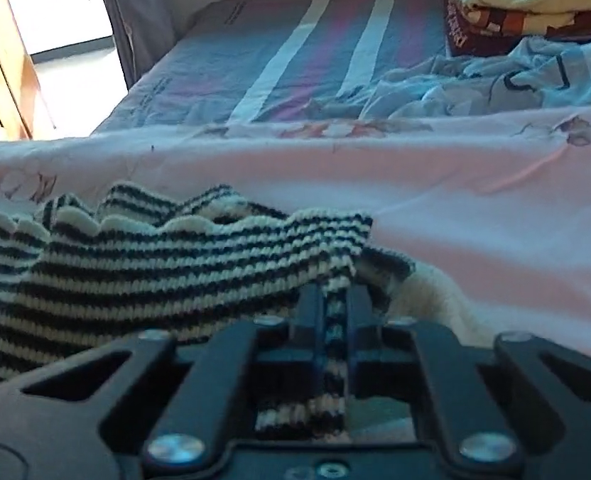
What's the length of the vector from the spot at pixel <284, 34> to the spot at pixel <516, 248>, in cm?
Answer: 130.7 cm
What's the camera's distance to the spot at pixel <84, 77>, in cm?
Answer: 288.5 cm
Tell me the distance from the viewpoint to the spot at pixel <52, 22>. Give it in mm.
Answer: 3121 mm
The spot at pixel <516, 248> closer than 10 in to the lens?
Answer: yes
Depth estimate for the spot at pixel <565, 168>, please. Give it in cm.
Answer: 23.5 cm
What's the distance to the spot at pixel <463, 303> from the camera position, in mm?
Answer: 164 mm
